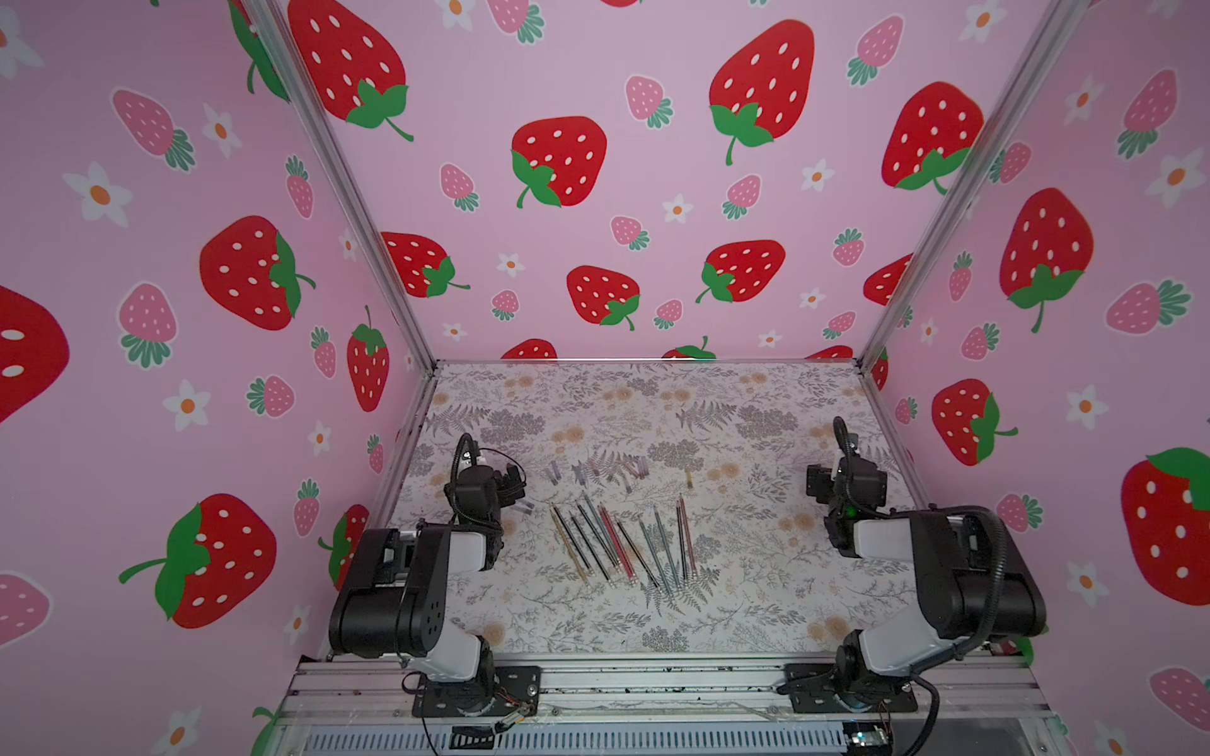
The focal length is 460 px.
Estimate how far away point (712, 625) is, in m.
0.824
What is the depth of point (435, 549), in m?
0.498
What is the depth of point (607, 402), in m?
1.156
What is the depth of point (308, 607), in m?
0.803
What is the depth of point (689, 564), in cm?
89.2
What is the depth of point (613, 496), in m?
0.991
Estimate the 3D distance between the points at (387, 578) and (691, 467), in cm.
67.0
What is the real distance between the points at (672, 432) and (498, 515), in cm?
46.4
